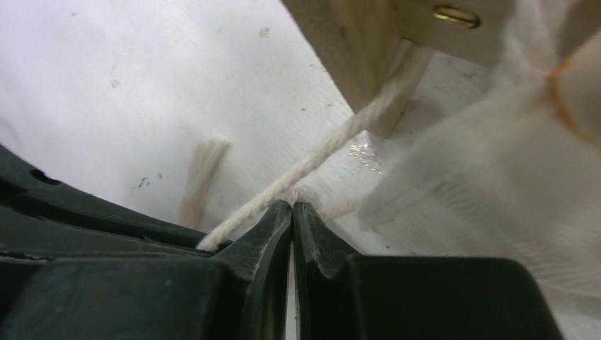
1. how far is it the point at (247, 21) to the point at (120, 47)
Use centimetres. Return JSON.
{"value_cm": 11.2}
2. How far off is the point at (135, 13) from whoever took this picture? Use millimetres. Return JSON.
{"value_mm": 233}
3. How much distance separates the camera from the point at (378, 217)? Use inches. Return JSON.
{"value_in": 6.1}
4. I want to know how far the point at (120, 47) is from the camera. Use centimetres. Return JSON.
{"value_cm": 23.5}
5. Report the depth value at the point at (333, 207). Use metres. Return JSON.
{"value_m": 0.167}
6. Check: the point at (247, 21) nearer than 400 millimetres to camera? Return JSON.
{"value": true}
